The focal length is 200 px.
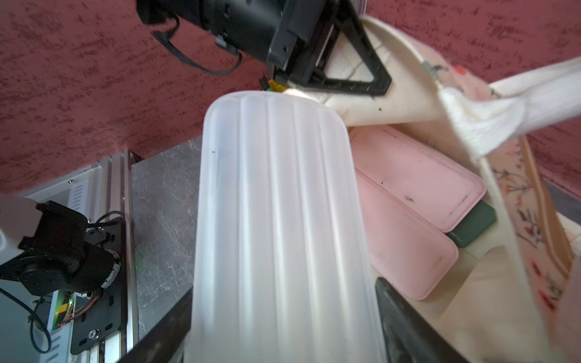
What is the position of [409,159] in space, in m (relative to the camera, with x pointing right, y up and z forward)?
(0.193, 0.027, 0.319)

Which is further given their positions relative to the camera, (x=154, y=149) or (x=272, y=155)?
(x=154, y=149)

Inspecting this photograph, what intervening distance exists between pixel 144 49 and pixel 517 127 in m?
0.581

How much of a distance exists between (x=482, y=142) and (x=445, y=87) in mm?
33

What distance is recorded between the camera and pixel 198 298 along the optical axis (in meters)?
0.068

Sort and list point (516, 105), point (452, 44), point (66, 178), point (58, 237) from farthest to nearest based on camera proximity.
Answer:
point (66, 178), point (452, 44), point (58, 237), point (516, 105)

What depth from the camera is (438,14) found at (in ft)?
1.410

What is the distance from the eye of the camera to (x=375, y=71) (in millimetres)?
170

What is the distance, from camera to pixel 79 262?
0.898 ft

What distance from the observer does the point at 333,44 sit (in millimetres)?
162

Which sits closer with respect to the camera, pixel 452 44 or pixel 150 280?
pixel 150 280

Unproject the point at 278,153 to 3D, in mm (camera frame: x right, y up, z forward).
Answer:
(-4, 11, 95)

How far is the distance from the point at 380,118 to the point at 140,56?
0.510m

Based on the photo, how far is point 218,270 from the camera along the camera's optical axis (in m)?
0.070

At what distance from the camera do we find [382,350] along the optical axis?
0.245 feet

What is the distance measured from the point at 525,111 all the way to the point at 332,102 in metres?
0.125

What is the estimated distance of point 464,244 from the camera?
28.3cm

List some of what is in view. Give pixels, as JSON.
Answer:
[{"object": "pencil case", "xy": [280, 220]}]
